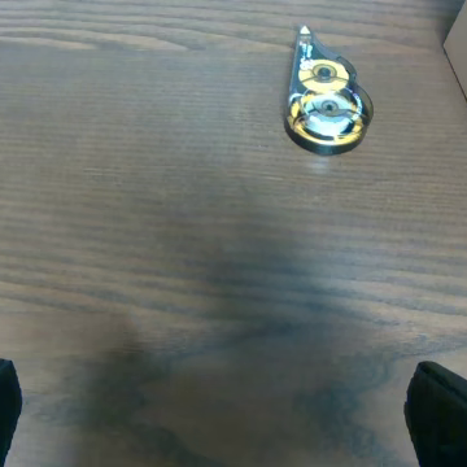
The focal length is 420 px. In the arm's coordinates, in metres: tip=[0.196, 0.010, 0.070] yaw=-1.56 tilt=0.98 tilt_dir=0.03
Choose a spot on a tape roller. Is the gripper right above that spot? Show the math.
Tape roller: at (328, 114)
Where the gripper would land: (210, 423)
Offset right in the picture ≈ 0.063 m
Offset up in the picture ≈ 0.152 m
Picture right, in the arm's axes = (cos(yaw), sin(yaw)) = (cos(-1.56), sin(-1.56)) = (0.011, -1.000)
Picture up, in the arm's axes = (-sin(yaw), cos(yaw)) = (1.000, 0.011)
Move = offset right × picture right + offset up × picture up = 0.063 × (0.011, -1.000) + 0.152 × (1.000, 0.011) = (0.153, -0.061) m
Goal = tip + move = (0.196, 0.010) + (0.153, -0.061) = (0.349, -0.051) m
Distance to move = √(0.153² + (-0.061)²) = 0.165 m
Lined up (within 0.02 m)? 0.165 ≥ 0.02, so no
